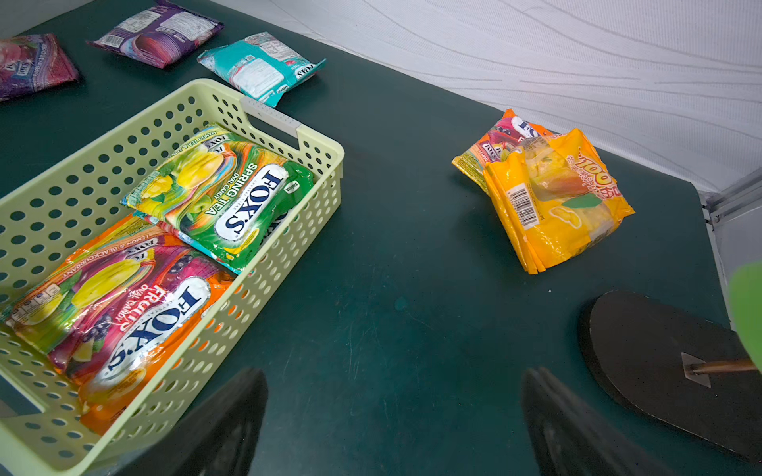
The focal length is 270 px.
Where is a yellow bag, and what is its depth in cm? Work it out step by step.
Location: (562, 205)
Edge pixels: (528, 139), (584, 250)
Span in pixels = √((584 − 528)² + (250 − 139)²) = 124 px
Real span ≈ 15.1 cm
Depth = focal length × real span / span in pixels = 270 × 15.1 / 124 = 32.9 cm
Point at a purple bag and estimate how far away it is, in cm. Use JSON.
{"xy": [168, 30], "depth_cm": 46.1}
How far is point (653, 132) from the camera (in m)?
0.415
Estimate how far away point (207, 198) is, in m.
0.290
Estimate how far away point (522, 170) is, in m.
0.317
